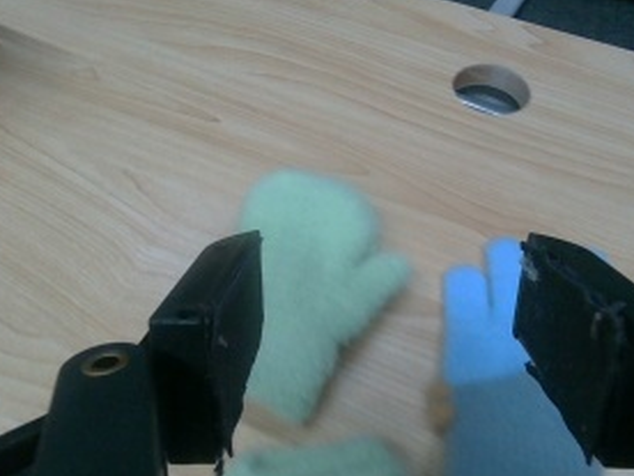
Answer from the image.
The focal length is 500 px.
Distance of pixel (366, 148) from the lens?
[A] 29.1 cm [B] 16.7 cm [C] 50.9 cm
A
Distance of pixel (423, 159) from camera < 50 cm?
[A] Yes [B] No
A
How long would a straight line from pixel (423, 159) to pixel (391, 336) be?
[A] 5.7 cm [B] 11.2 cm [C] 2.9 cm
B
What distance separates pixel (290, 104) from pixel (366, 148)?
[A] 5.9 cm [B] 3.0 cm
A
How far is pixel (253, 196) from me, looking through this camera?
[A] 11.3 cm [B] 24.6 cm
B
Which is the far one, pixel (292, 152) or pixel (35, 302)?
[A] pixel (35, 302) [B] pixel (292, 152)
B
Tell me how far it is between pixel (253, 196) and pixel (292, 152).
[A] 2.6 cm [B] 5.6 cm
B
What depth would a depth sensor at the camera report for pixel (391, 336)?
[A] 22.4 cm [B] 42.4 cm
A
